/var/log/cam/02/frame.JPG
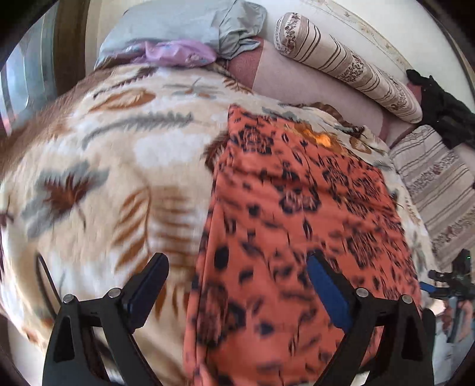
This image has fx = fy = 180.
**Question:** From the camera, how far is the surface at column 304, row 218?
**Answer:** About 23.9 cm.

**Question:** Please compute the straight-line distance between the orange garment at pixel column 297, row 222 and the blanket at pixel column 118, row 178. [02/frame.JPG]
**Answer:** About 23.9 cm apart.

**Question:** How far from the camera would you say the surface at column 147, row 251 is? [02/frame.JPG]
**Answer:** Estimated at 15.9 cm.

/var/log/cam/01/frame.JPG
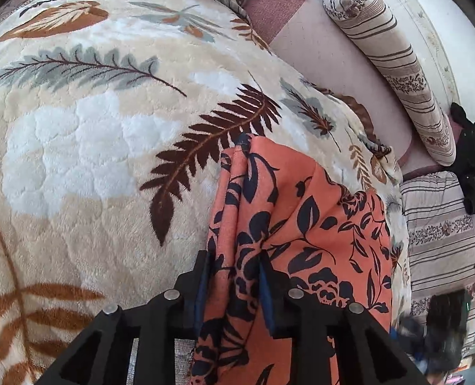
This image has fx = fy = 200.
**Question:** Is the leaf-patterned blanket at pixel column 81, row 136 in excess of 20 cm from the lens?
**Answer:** No

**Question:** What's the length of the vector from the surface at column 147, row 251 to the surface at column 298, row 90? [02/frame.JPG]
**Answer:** I get 65.5 cm.

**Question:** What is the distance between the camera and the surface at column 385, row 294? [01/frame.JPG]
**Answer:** The surface at column 385, row 294 sits about 15.7 cm away.

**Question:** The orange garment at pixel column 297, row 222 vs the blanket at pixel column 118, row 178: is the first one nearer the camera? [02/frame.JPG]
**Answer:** No

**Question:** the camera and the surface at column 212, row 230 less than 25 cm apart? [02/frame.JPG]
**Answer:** Yes

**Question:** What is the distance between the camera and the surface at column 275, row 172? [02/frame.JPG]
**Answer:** Approximately 26.2 cm.

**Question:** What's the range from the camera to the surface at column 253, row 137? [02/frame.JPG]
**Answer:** Estimated at 30.1 cm.

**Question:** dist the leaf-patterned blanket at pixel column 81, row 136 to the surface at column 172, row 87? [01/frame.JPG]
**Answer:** The distance is about 8.7 cm.

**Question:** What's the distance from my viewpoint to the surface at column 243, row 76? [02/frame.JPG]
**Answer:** It's about 50.8 cm away.

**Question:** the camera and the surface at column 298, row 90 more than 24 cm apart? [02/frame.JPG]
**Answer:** Yes

